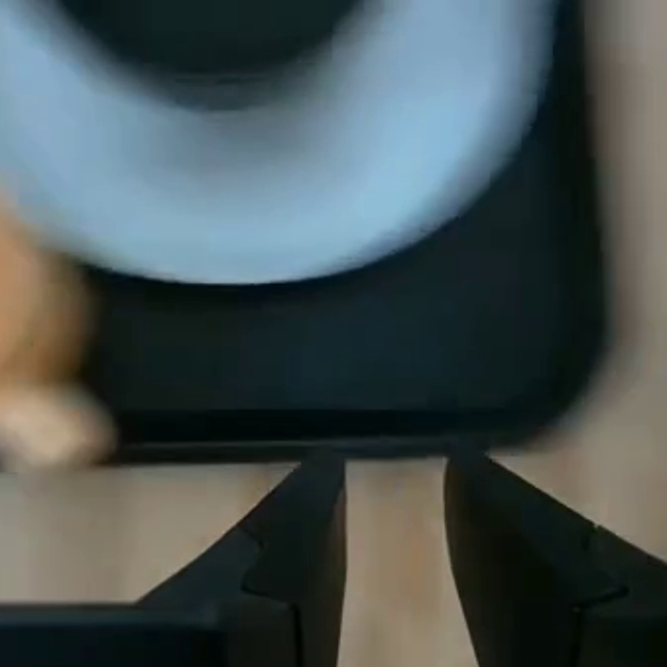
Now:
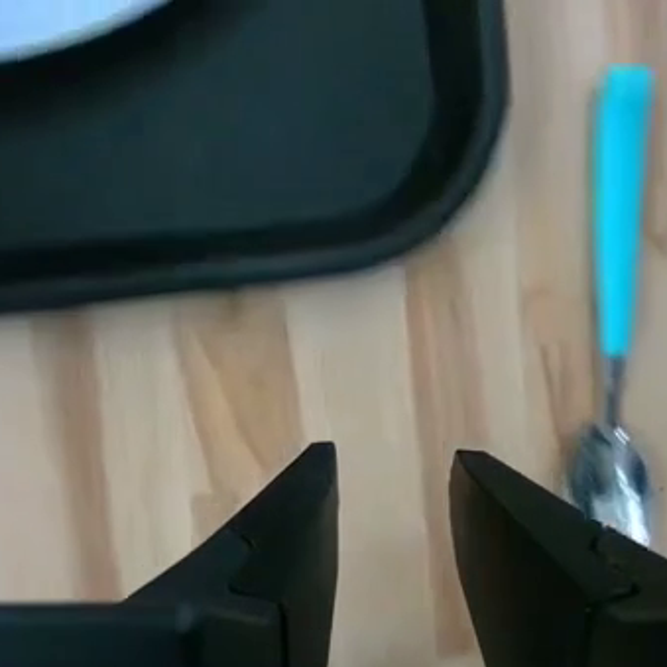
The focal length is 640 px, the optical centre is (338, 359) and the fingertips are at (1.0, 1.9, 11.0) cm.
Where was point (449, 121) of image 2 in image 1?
[573, 341]
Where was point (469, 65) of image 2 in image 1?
[594, 301]
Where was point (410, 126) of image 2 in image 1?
[543, 340]
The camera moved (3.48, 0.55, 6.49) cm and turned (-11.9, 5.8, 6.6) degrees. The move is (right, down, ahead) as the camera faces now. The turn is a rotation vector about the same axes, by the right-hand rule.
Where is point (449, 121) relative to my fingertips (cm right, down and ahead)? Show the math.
In image 1: (573, 341)
Lens distortion: small
Corrected for the turn = (573, 341) rotated by (11.9, -5.8, -6.6) degrees = (497, 185)
Parallax in y = 185 - 121 = 64 px
Pixels from centre = 185 - 359 = -174 px
Depth = (focal length × move down - pixels from centre × move ahead) / parallax = (640 × 0.55 - (-174) × 6.49) / 64 = (352 - (-1129.26)) / 64 = 1481.26 / 64 = 23.1 cm
Right of the camera = (x - centre x) × depth / focal length = (449 - 338) × 23.1 / 640 = 4.0 cm
Down from the camera = (y - centre y) × depth / focal length = (121 - 359) × 23.1 / 640 = -8.6 cm
From the fingertips = (right, down, depth) - fingertips = (4.0, -8.6, 23.1) - (1.0, 1.9, 11.0) = (3.0, -10.5, 12.1) cm
Between the fingers? no
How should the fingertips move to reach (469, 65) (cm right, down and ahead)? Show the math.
In image 1: (594, 301)
Lens distortion: small
Corrected for the turn = (594, 301) rotated by (11.9, -5.8, -6.6) degrees = (515, 141)
Parallax in y = 141 - 65 = 76 px
Pixels from centre = 141 - 359 = -218 px
Depth = (focal length × move down - pixels from centre × move ahead) / parallax = (640 × 0.55 - (-218) × 6.49) / 76 = (352 - (-1414.82)) / 76 = 1766.82 / 76 = 23.2 cm
Right of the camera = (x - centre x) × depth / focal length = (469 - 338) × 23.2 / 640 = 4.7 cm
Down from the camera = (y - centre y) × depth / focal length = (65 - 359) × 23.2 / 640 = -10.7 cm
From the fingertips = (right, down, depth) - fingertips = (4.7, -10.7, 23.2) - (1.0, 1.9, 11.0) = (3.7, -12.6, 12.2) cm
Between the fingers? no
